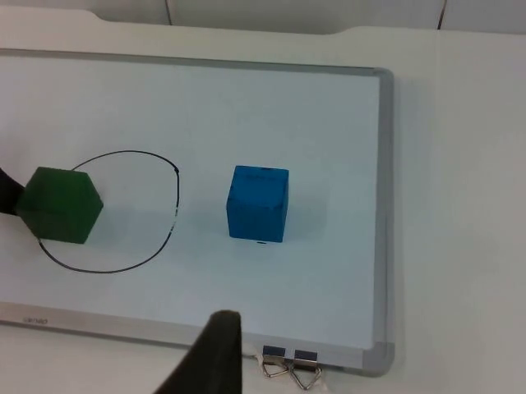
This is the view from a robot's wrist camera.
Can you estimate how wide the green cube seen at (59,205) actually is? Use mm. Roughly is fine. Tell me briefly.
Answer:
73 millimeters, roughly.
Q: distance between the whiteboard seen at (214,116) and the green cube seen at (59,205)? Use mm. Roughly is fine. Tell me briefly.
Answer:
~219 millimeters
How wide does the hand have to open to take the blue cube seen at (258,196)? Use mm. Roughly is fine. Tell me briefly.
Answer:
Close to 53 millimeters.
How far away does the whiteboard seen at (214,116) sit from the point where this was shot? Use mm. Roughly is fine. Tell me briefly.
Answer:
Close to 592 millimeters.
